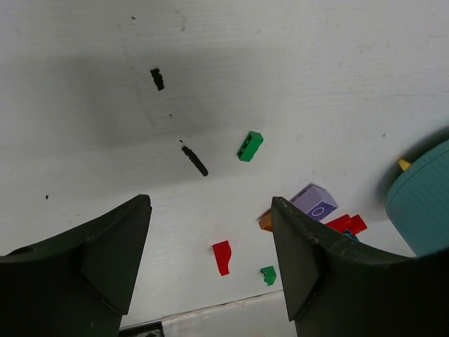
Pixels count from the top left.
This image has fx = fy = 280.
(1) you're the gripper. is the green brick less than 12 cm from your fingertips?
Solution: Yes.
